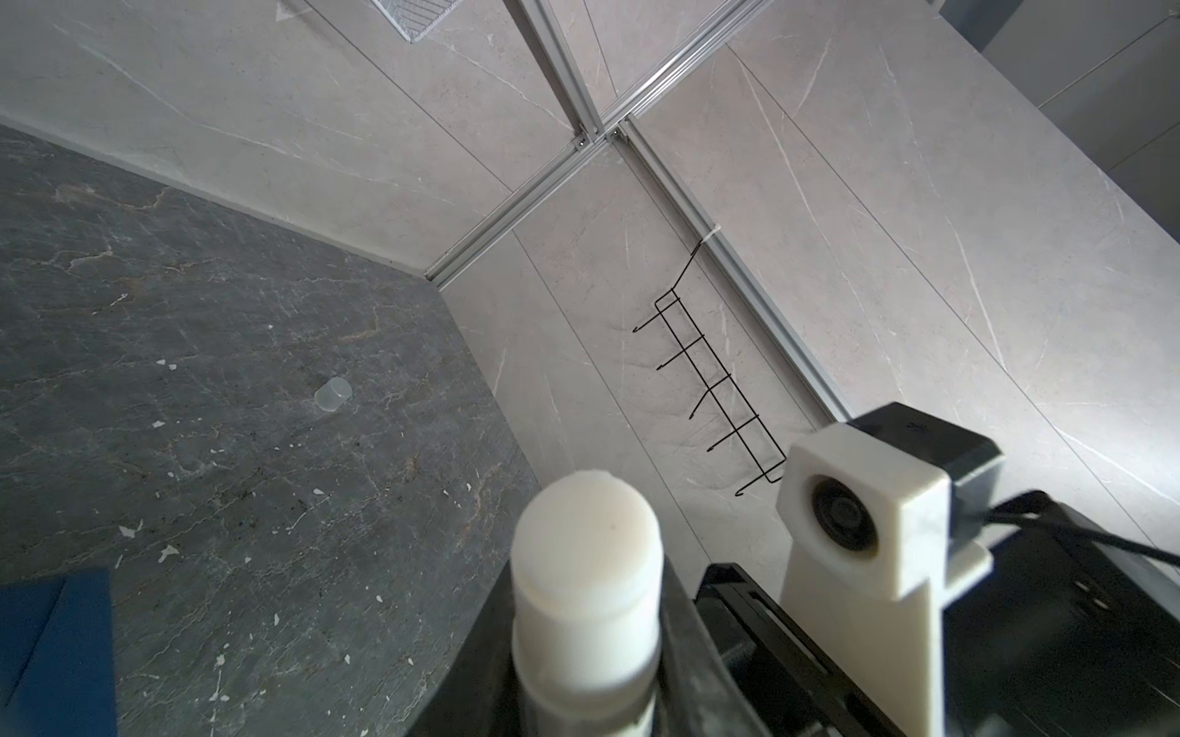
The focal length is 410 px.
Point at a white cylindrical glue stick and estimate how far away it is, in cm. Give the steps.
Pixel: (587, 548)
Opposite edges: (515, 604), (658, 604)
Span in the image = 658 − 515 = 143 px
Real span ≈ 2.1 cm
Depth = focal length × real span / span in the image = 410 × 2.1 / 143 = 6.0 cm
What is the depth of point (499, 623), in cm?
7.4
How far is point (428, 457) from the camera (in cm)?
52.5
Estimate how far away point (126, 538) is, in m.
0.25
